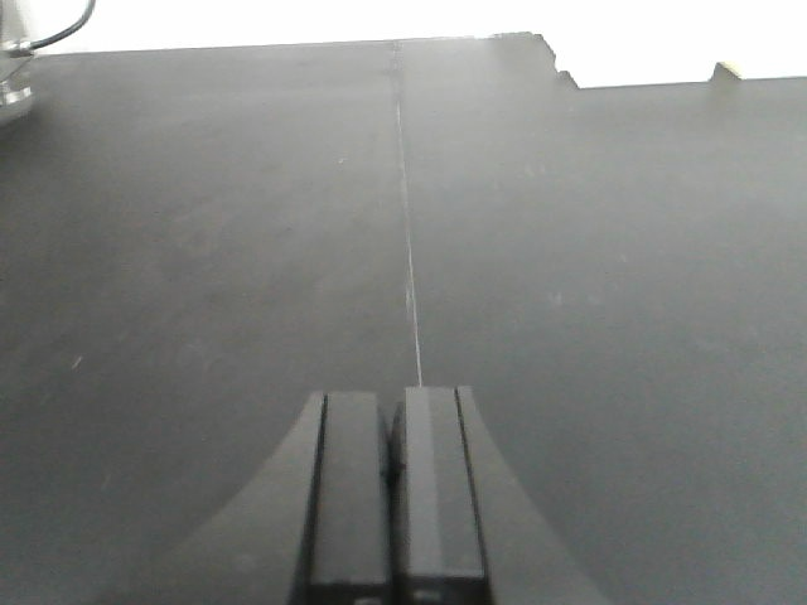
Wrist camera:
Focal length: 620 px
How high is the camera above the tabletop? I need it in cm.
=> Around 22.5 centimetres.
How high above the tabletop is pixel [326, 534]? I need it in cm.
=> Around 15.1 centimetres.
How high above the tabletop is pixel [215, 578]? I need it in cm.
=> Around 16.0 centimetres.
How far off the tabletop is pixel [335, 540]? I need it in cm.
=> Around 15.1 centimetres.
